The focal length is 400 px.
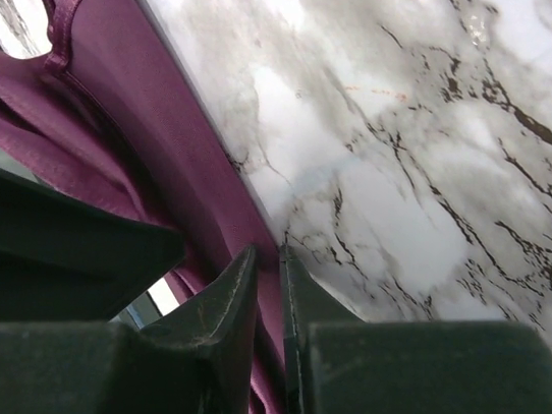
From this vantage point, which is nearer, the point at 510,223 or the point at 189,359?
the point at 189,359

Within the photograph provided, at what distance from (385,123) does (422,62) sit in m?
0.018

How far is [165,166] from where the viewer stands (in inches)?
6.38

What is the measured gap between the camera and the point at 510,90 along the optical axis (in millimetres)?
75

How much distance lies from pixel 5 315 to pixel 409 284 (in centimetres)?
11.5

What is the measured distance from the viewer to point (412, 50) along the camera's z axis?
85 mm

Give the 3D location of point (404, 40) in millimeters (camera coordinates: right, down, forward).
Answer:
(28, -36, 85)

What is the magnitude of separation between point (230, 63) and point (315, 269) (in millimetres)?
77

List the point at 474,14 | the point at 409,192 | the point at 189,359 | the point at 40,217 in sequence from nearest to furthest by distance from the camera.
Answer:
1. the point at 189,359
2. the point at 474,14
3. the point at 409,192
4. the point at 40,217

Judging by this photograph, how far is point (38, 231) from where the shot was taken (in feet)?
0.427

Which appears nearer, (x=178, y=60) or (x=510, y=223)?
(x=510, y=223)

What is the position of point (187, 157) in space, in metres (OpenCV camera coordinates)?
(-0.033, -0.019, 0.151)

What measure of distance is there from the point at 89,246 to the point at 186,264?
44 millimetres

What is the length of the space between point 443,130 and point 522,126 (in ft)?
0.053

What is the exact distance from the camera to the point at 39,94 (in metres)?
0.169

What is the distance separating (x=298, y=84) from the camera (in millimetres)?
113

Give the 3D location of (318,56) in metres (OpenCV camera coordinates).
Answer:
(0.011, -0.039, 0.103)

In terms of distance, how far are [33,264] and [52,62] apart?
0.329ft

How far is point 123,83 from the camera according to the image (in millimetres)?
156

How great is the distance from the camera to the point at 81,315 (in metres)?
0.127

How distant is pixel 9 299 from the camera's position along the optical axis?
116 millimetres

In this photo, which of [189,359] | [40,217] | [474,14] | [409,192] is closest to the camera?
[189,359]

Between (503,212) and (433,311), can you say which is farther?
(433,311)
